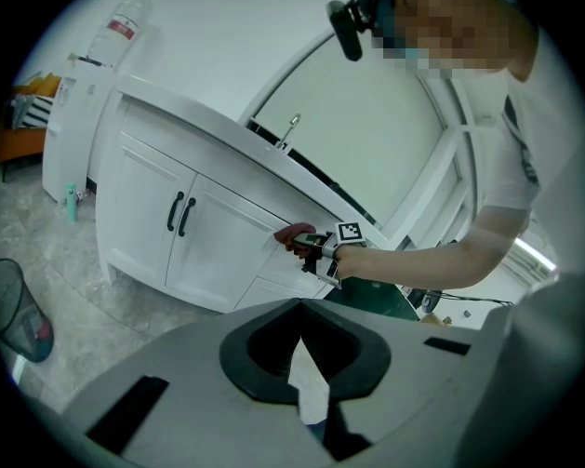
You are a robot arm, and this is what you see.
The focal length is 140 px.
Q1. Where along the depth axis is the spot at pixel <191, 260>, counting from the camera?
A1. ~384 millimeters

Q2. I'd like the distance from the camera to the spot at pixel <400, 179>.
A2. ~1082 millimeters

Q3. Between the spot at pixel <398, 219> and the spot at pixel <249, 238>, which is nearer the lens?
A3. The spot at pixel <249, 238>

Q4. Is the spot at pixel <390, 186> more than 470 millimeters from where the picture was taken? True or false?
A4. True

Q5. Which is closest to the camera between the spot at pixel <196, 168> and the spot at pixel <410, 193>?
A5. The spot at pixel <196, 168>

